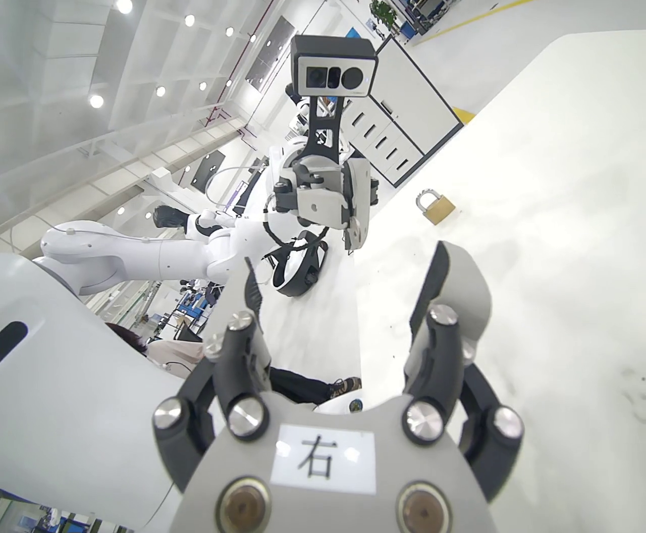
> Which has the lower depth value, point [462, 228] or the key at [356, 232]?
key at [356, 232]
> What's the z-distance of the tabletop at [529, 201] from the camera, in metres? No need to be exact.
0.29
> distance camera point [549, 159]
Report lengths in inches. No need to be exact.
11
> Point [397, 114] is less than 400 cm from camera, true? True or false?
True.
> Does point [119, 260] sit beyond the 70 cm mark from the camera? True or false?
False.
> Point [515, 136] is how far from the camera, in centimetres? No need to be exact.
37
